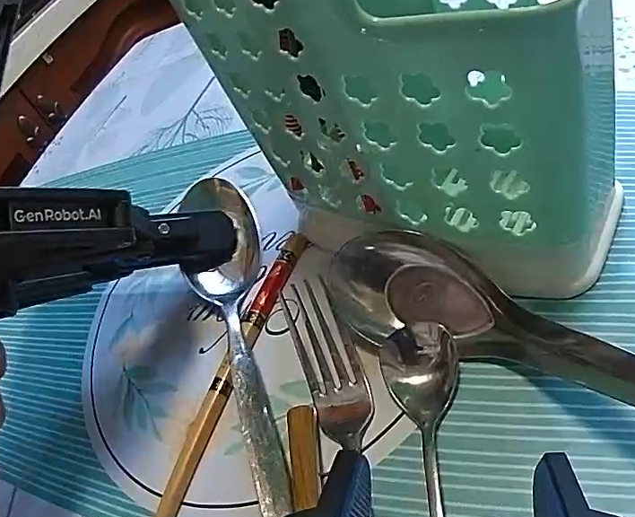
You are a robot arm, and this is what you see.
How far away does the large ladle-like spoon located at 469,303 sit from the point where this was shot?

~0.161 m.

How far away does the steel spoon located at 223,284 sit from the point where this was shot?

~0.219 m.

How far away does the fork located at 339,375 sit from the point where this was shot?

~0.176 m.

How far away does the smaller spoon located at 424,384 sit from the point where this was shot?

~0.154 m.

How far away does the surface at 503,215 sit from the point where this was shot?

~0.150 m.

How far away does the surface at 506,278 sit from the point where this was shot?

~0.167 m.

